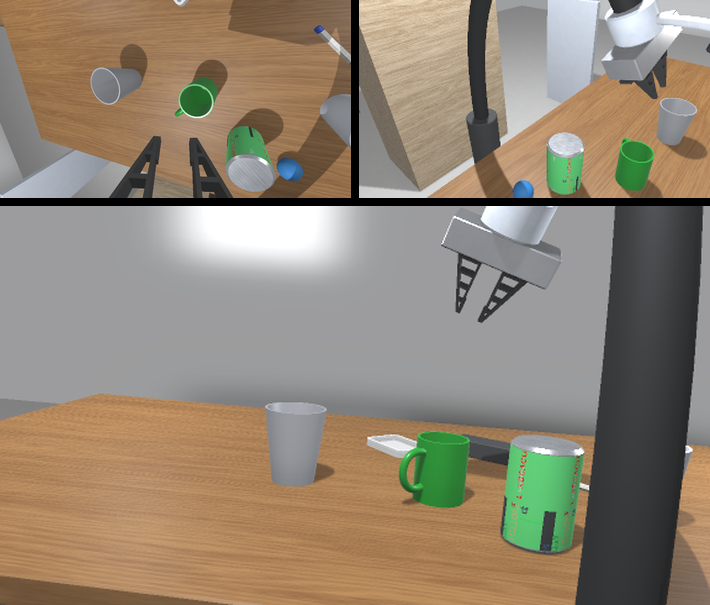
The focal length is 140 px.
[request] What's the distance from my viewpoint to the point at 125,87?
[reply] 31.6 cm
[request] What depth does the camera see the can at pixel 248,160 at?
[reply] 23.0 cm
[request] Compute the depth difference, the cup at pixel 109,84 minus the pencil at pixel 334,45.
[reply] 13.0 cm
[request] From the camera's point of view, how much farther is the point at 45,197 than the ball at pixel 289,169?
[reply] 97.6 cm
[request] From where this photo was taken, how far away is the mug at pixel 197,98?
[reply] 34.2 cm
